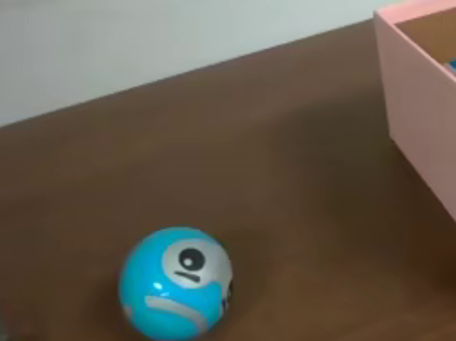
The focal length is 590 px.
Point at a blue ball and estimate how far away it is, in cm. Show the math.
Position in the image: (175, 269)
Edges: (119, 285), (229, 285)
Size in the image = 229 - 119 = 110 px
True size ~ 5.5 cm
Distance from the camera = focal length * true size / size in the image = 590 * 5.5 / 110 = 29.5 cm
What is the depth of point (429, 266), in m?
0.328
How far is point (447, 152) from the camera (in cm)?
33.0
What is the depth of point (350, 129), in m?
0.465
